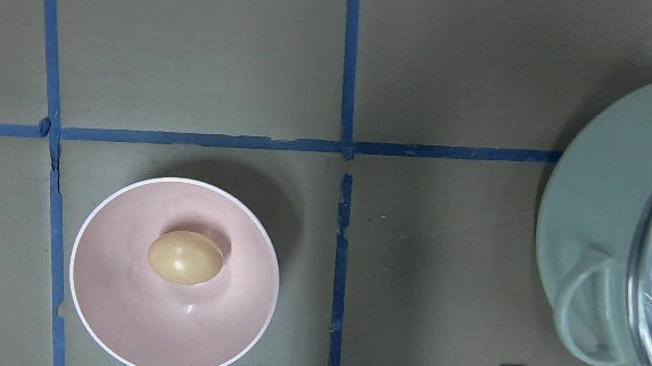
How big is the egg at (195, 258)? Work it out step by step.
True size ≈ 5.8 cm
Edges: (148, 258), (223, 258)
Size in the image = 223 − 148 = 75 px
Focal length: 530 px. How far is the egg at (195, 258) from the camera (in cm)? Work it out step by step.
Distance from the camera = focal length × true size ÷ size in the image = 530 × 5.8 ÷ 75 = 41.0 cm
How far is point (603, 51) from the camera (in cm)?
42.2
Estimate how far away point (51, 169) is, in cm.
43.6
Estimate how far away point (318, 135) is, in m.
0.432
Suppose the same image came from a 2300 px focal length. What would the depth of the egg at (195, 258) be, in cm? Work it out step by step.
Distance from the camera = focal length × true size ÷ size in the image = 2300 × 5.8 ÷ 75 = 177.9 cm
